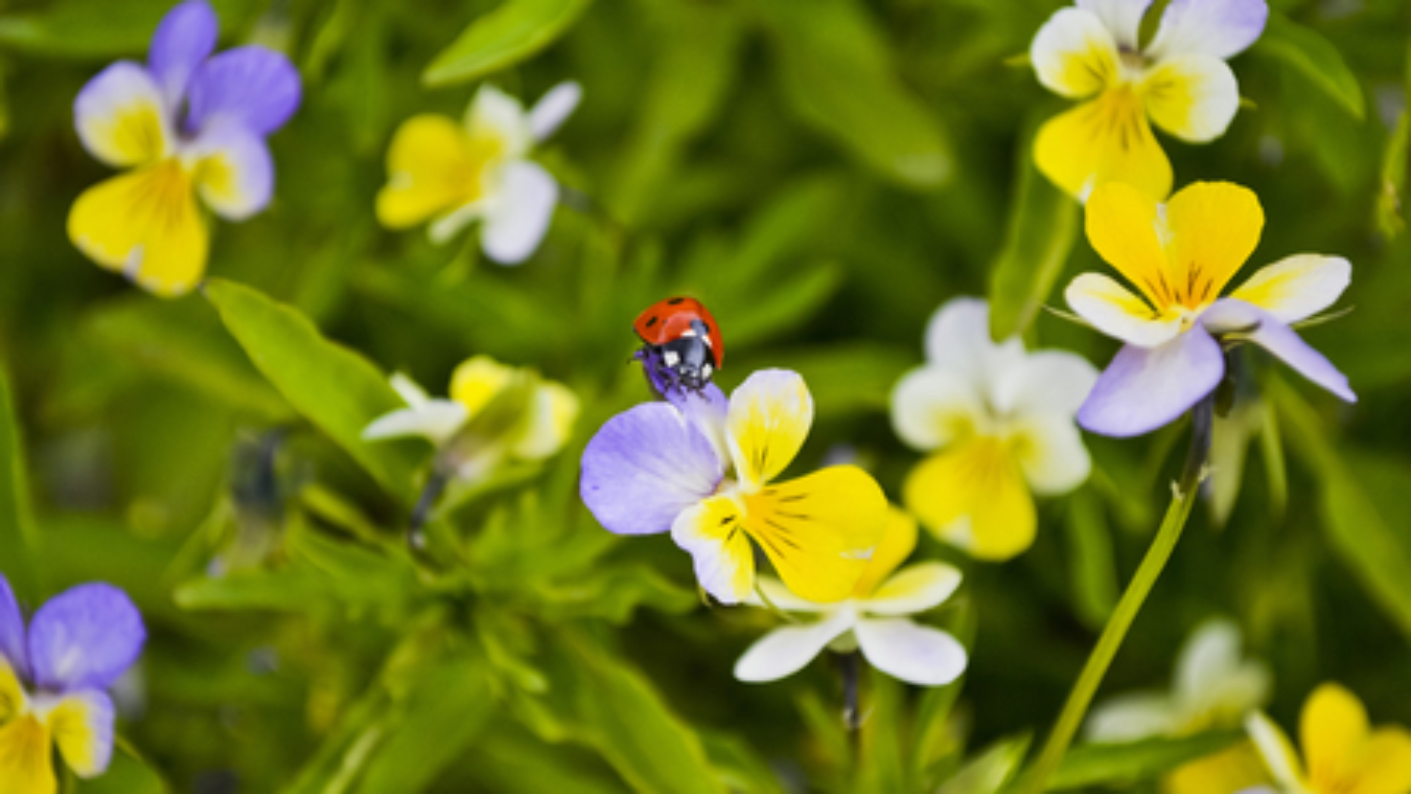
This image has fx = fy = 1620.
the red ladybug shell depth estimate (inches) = 4.3
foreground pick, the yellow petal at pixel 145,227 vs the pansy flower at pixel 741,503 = pansy flower
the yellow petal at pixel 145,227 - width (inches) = 0.4
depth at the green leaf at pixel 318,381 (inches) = 5.0
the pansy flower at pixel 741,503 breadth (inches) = 0.8
